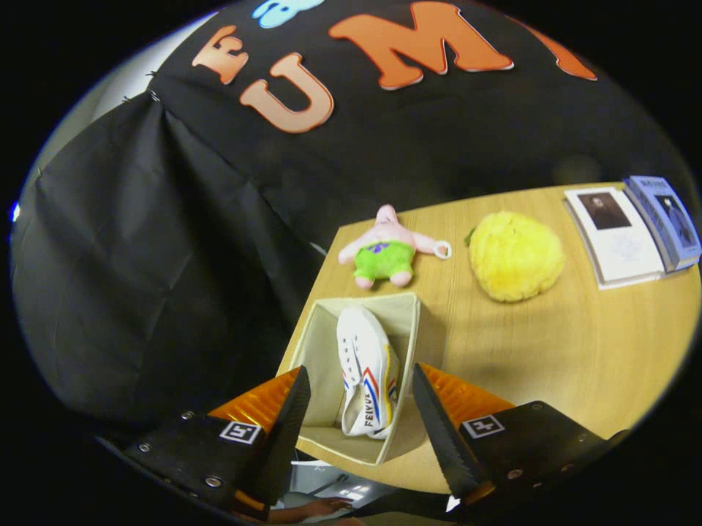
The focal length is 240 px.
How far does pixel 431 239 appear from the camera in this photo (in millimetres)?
583

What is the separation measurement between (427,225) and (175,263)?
35.71 inches

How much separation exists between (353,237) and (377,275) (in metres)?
0.28

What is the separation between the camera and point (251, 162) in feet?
3.01

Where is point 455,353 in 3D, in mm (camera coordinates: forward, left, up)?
(406, -205, -203)

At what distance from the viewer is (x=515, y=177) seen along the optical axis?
1.799ft

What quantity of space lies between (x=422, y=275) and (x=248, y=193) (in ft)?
2.88

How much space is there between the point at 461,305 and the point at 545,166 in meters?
0.52

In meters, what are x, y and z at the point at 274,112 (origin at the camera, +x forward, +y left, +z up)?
(0.652, 0.272, 0.612)

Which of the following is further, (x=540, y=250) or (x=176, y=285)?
(x=176, y=285)

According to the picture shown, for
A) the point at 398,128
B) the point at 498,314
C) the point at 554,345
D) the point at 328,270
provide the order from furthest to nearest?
1. the point at 328,270
2. the point at 398,128
3. the point at 498,314
4. the point at 554,345

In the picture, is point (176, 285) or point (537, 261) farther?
point (176, 285)

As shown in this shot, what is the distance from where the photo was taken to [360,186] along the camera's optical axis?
33.66 inches

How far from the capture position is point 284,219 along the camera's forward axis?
1.14 m

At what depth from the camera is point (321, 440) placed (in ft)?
0.89

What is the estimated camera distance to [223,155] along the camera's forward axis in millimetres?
910

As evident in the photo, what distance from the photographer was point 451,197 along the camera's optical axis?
73.6 cm
